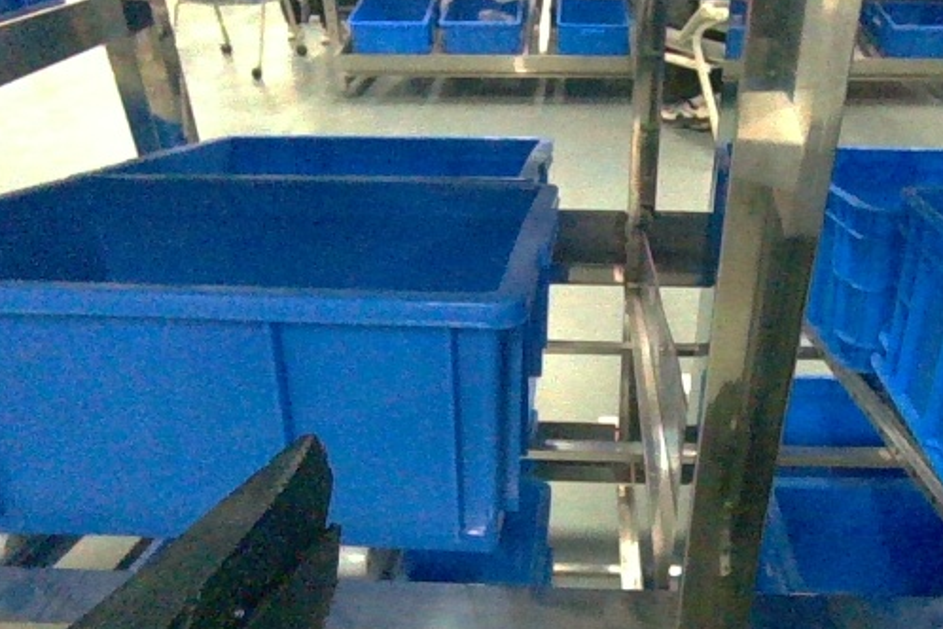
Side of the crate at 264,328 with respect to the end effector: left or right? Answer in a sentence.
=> To reach the crate at 264,328, the hand has to go left.
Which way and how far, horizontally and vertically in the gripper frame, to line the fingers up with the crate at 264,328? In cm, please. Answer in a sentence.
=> To center the crate at 264,328 on the tool axis, the gripper moves 18.1 cm left and 15.8 cm down.
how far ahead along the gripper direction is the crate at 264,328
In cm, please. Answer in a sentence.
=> Projected onto the approach axis, the distance from the fingertips to the crate at 264,328 comes to 27.2 cm.
